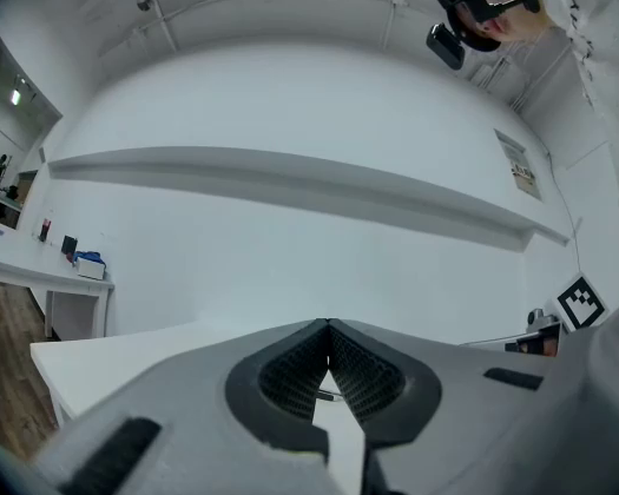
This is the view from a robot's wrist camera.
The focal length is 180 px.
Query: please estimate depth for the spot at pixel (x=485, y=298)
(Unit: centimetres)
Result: 66.3 cm from the camera.
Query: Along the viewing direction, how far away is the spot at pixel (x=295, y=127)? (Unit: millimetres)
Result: Looks like 675 mm.
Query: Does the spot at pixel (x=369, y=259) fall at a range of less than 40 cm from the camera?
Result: No
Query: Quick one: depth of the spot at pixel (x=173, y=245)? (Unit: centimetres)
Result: Close to 72.9 cm.
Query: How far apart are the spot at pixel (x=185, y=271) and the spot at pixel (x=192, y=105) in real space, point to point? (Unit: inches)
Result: About 35.8 in apart.
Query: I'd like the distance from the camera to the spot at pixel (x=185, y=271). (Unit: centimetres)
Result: 70.5 cm from the camera.
